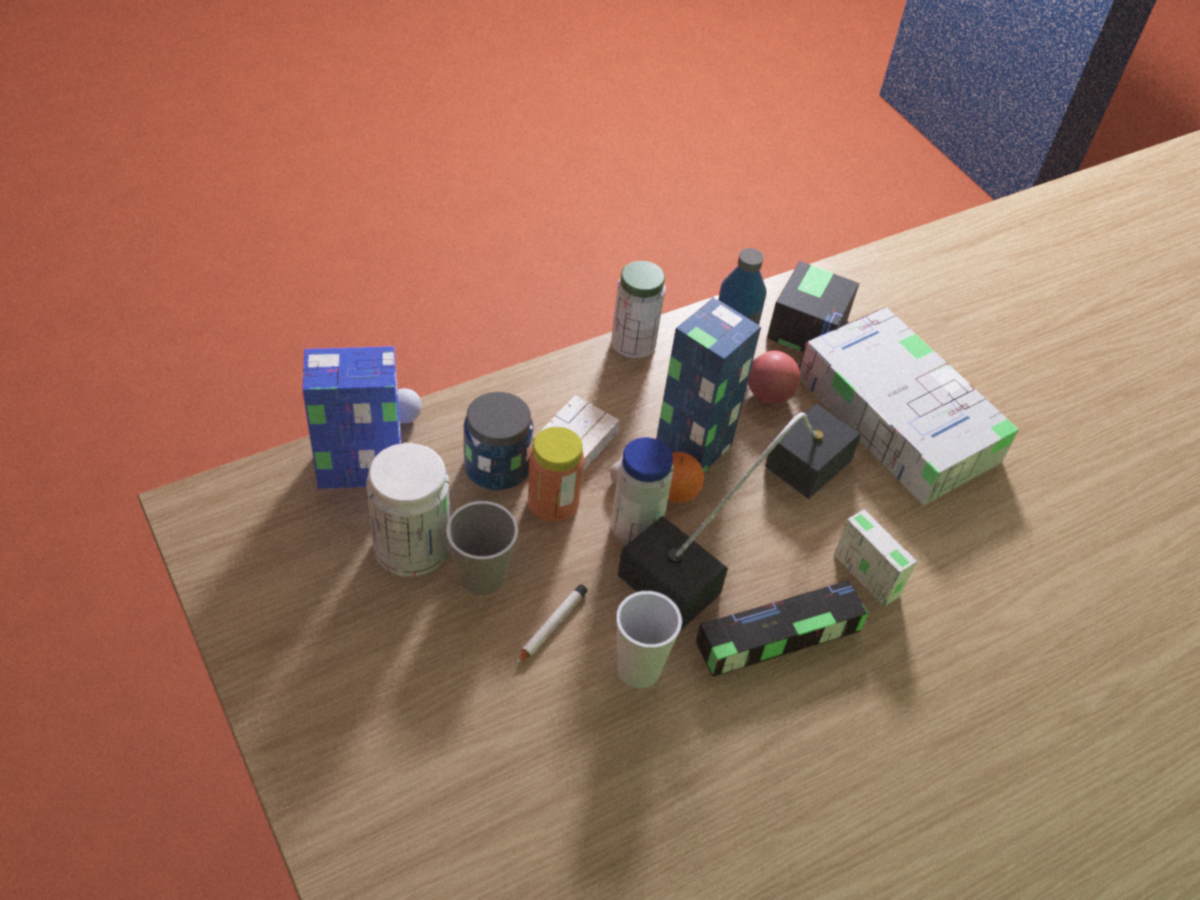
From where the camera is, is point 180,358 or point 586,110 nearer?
point 180,358

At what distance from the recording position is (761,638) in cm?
133.6

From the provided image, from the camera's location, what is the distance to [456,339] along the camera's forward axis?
2532 mm

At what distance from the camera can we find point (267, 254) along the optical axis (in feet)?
8.687

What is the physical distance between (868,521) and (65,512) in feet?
4.822

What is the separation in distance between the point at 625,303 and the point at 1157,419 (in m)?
0.721

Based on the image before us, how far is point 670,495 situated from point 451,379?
1085 mm

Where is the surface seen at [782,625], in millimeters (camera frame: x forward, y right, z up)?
(1348, 197, -190)

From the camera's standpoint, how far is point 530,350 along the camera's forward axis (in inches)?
99.56

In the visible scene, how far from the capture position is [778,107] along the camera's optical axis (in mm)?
3130

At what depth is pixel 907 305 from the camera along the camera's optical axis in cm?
174.6

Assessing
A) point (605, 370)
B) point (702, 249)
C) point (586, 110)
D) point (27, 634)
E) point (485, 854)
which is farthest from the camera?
point (586, 110)

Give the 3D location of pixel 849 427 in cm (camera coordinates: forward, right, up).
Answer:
(151.9, 30.4, 2.7)

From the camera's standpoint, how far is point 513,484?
147.7cm

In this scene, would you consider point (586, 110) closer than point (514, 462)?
No

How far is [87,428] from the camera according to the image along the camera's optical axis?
7.592 ft

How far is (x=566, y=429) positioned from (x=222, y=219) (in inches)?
62.59
